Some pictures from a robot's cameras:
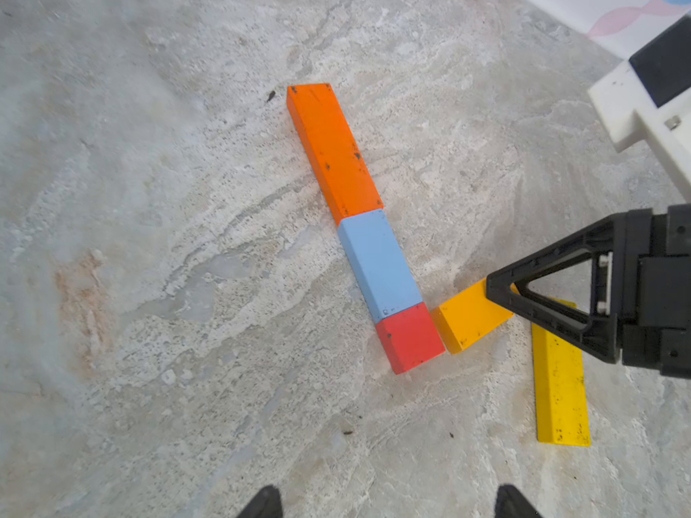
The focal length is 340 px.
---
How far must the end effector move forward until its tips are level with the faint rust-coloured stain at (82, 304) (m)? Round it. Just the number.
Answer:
0.08
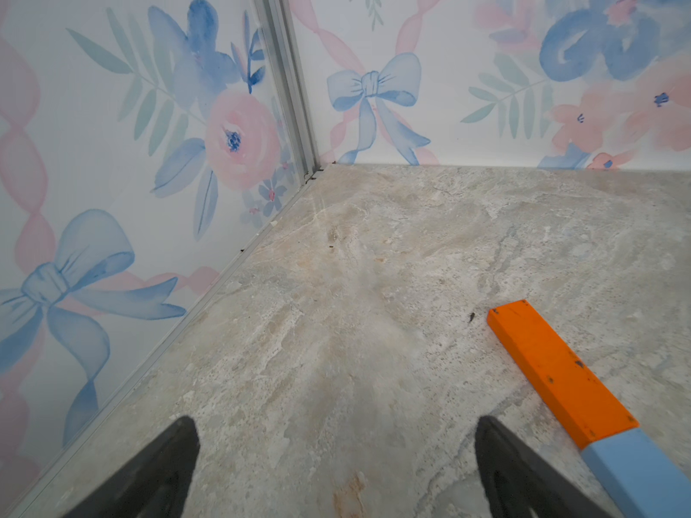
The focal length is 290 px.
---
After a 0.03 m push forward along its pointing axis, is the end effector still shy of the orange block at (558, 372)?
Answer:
Yes.
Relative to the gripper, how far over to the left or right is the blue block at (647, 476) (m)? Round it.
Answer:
right by 0.15
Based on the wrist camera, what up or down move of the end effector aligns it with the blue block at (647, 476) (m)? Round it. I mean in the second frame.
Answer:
down by 0.06
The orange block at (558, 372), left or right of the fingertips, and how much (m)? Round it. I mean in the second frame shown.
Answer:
right by 0.13
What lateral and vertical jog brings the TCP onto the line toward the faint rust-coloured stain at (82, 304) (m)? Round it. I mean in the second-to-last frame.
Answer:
left by 0.14, up by 0.02
